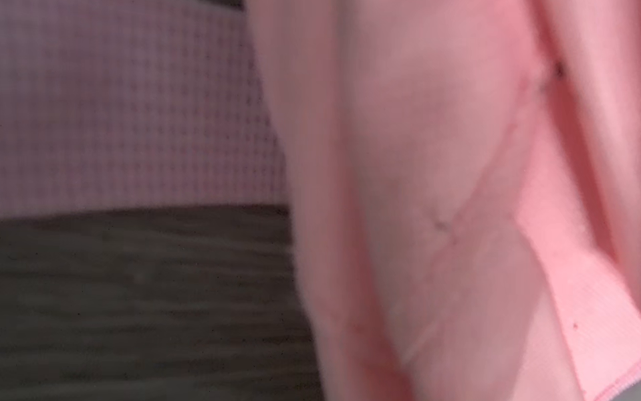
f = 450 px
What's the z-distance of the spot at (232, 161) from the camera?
Relative to the camera, the spot at (232, 161) sits at a depth of 7.3 centimeters.
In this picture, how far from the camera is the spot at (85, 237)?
Along the camera's viewing axis, the spot at (85, 237) is 6.7 centimeters out.
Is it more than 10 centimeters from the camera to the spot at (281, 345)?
No.
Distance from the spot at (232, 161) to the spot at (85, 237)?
Taking depth into account, the spot at (85, 237) and the spot at (232, 161) are 2.0 centimeters apart.
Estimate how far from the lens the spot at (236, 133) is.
The camera's distance to the spot at (236, 133) comes out to 7.2 centimeters.
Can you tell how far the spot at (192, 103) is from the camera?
In camera coordinates, the spot at (192, 103) has a depth of 6.9 centimeters.
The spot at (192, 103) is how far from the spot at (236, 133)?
distance from the spot at (236, 133) to the spot at (192, 103) is roughly 0.6 centimeters
